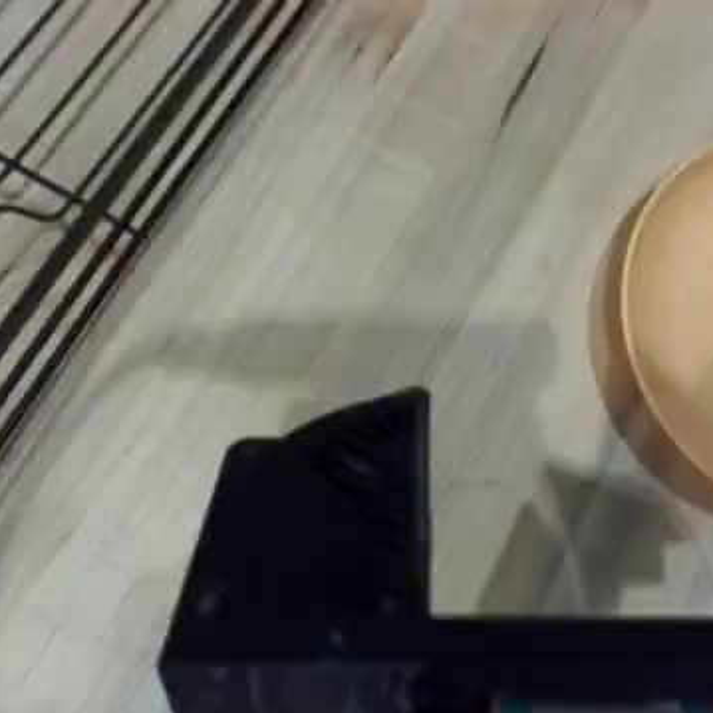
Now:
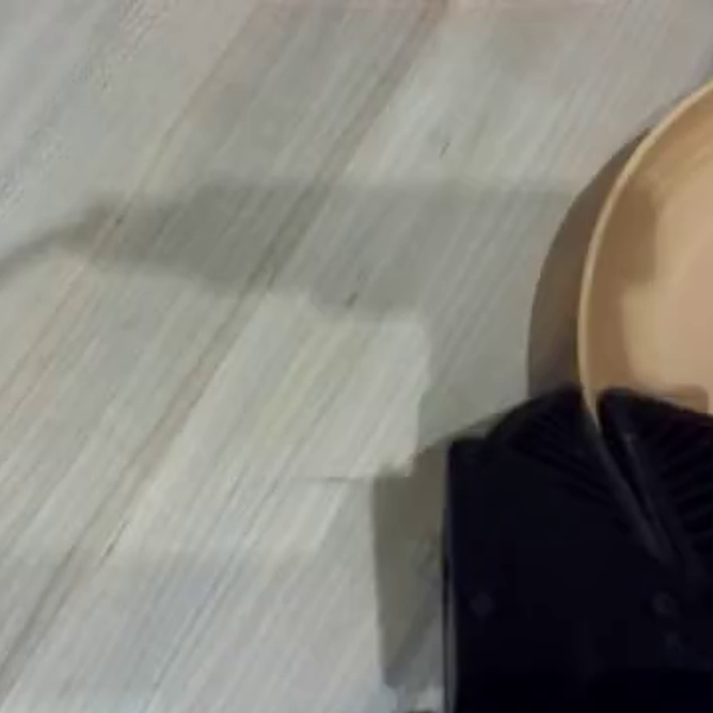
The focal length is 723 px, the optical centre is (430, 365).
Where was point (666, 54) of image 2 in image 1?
[689, 202]
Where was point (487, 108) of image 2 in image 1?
[576, 241]
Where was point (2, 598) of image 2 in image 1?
hidden
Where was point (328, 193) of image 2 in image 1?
[479, 299]
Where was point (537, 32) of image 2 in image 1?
[604, 192]
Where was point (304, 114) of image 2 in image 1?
[462, 250]
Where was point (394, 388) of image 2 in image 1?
[526, 422]
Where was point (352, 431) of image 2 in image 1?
[501, 451]
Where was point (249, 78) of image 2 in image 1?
[427, 229]
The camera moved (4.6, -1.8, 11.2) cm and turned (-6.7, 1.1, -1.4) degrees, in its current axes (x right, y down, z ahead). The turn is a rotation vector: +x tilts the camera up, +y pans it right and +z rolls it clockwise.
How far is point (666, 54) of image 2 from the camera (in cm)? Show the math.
In image 1: (689, 202)
Lens distortion: small
With the camera's turn undone = (689, 202) rotated by (6.7, -1.1, 1.4) degrees = (687, 118)
Shift in y = 118 - 54 = 64 px
Pixels from centre = 118 - 365 = -247 px
Depth = (focal length · move down - pixels from centre · move ahead) / shift = (723 · (-1.8) - (-247) · 11.2) / 64 = (-1301.4 - (-2766.4)) / 64 = 1465 / 64 = 22.9 cm
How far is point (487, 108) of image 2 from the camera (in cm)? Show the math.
In image 1: (576, 241)
Lens distortion: small
With the camera's turn undone = (576, 241) rotated by (6.7, -1.1, 1.4) degrees = (569, 156)
Shift in x = 569 - 487 = 82 px
Pixels from centre = 569 - 430 = 139 px
Depth = (focal length · move right - pixels from centre · move ahead) / shift = (723 · 4.6 - 139 · 11.2) / 82 = (3325.8 - 1556.8) / 82 = 1769 / 82 = 21.6 cm
